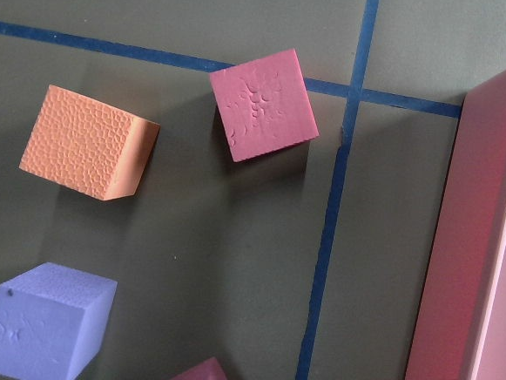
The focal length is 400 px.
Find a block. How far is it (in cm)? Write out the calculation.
Pixel: (90, 146)
Endpoints: (34, 125), (144, 167)
Size in the image = sqrt((144 - 34)**2 + (167 - 125)**2) = 118 px
Actual size ~ 8.0 cm
Distance = focal length * actual size / size in the image = 400 * 8.0 / 118 = 27.1 cm
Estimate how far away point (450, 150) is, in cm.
32.7
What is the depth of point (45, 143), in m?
0.265
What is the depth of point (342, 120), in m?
0.326
